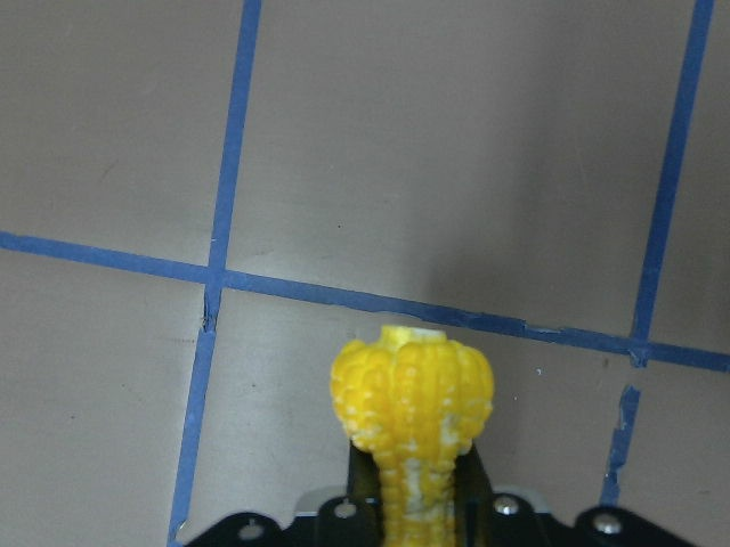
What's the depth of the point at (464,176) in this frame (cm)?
Close to 29.0 cm.
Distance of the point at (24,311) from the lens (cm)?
Roughly 30.7 cm.
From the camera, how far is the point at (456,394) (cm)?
Approximately 13.9 cm.
